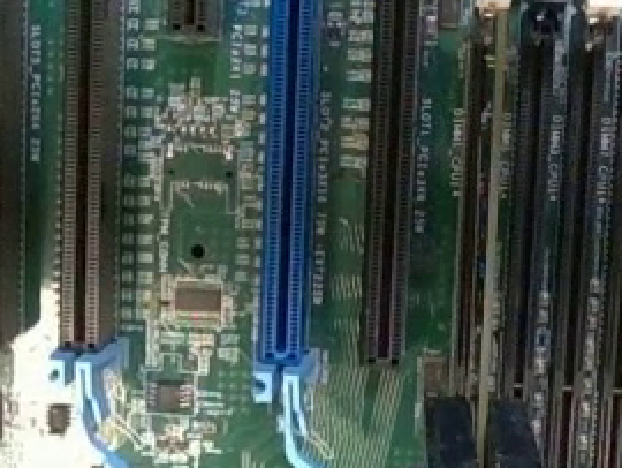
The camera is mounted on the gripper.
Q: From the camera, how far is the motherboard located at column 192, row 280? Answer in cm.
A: 19.3 centimetres
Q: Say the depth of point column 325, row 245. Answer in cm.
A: 18.9 centimetres
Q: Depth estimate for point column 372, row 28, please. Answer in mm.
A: 178 millimetres
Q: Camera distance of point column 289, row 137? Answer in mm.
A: 182 millimetres
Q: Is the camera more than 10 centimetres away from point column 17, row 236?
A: yep
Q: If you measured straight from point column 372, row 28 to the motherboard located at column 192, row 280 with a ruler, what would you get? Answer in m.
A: 0.064 metres
